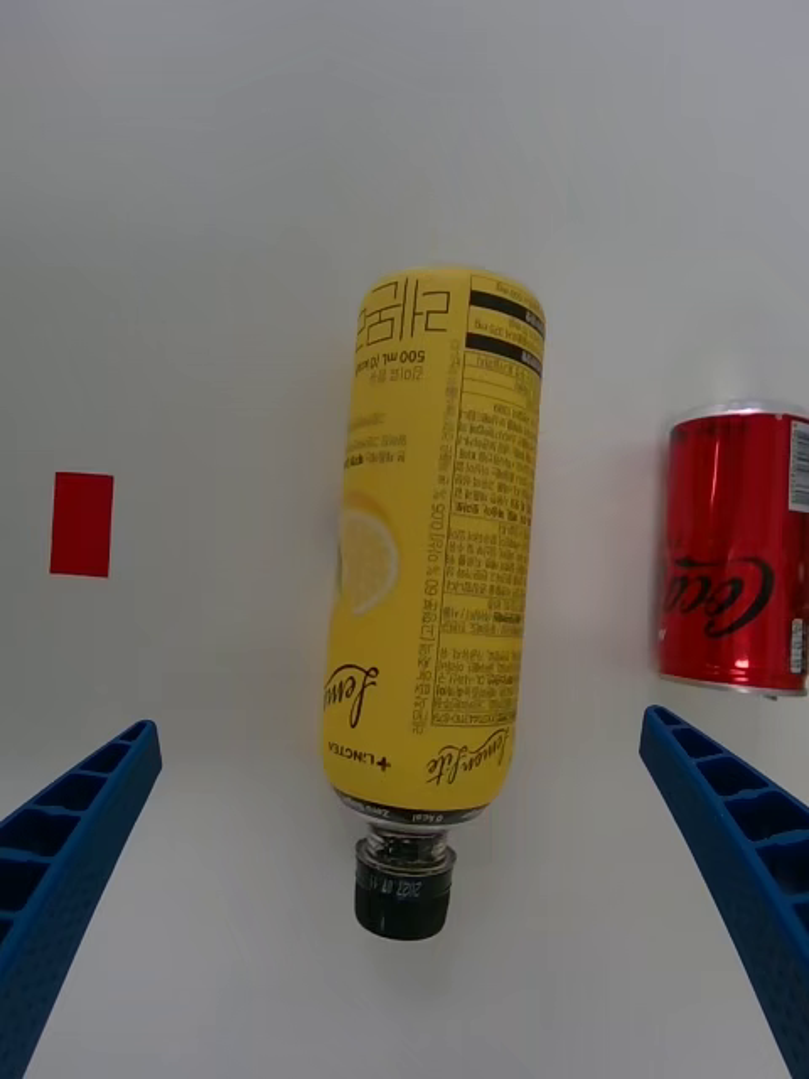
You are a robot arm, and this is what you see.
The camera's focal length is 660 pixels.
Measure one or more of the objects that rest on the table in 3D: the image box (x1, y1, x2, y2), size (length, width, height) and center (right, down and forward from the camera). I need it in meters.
1. yellow bottle: [324, 266, 544, 939]; [0.199, 0.057, 0.064]; [0.003, 0.021, 0.219] m

